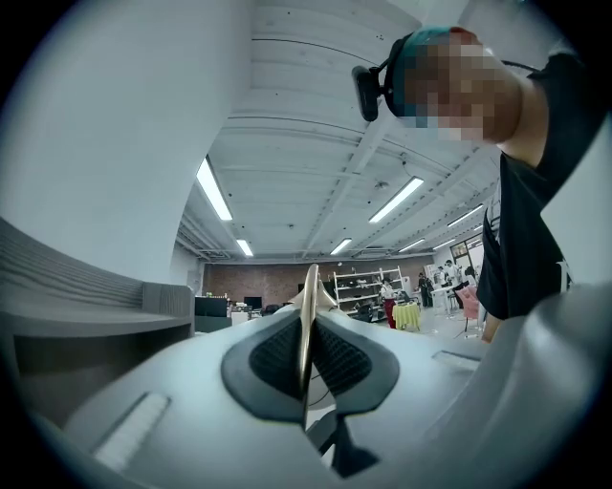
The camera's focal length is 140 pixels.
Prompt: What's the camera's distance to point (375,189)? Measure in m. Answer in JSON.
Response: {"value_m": 2.366}

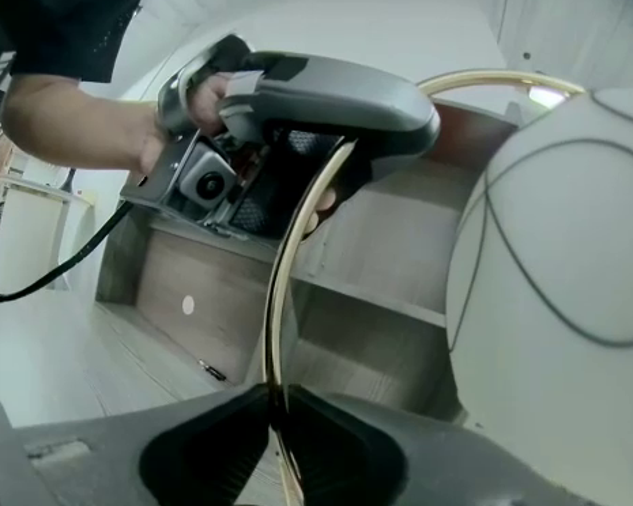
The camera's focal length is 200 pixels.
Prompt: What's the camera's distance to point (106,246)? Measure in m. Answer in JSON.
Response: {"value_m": 0.438}

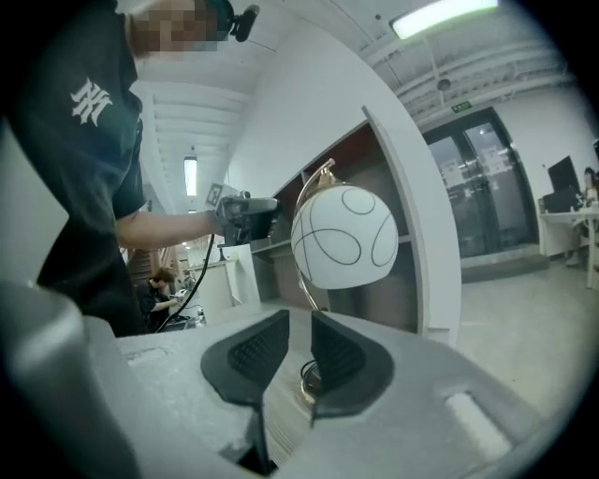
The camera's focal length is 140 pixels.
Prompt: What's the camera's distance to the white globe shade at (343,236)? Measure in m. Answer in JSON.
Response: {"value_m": 0.122}

